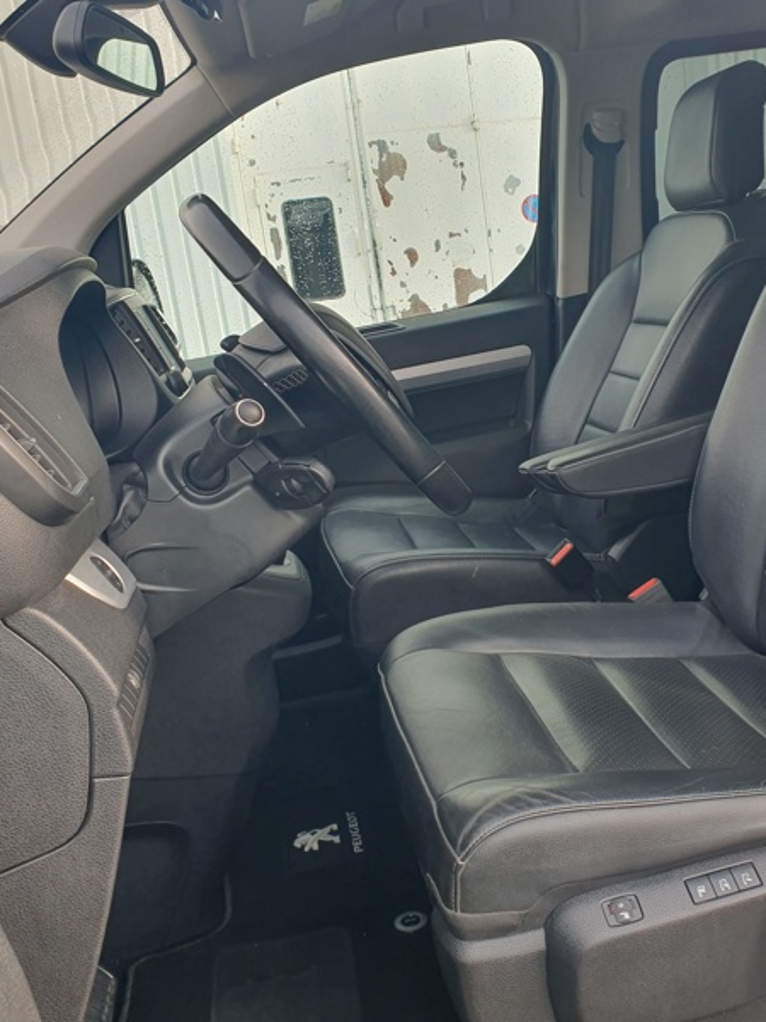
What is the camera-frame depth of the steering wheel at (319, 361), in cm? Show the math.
Edges: (186, 202), (465, 509)
Physical size parallel to the image plane ≈ 39.8 cm
Apparent size = √((465 - 186)² + (509 - 202)²) = 415 px
Focal length ≈ 1020 px
Depth = focal length · physical size / apparent size = 1020 · 39.8 / 415 = 97.8 cm
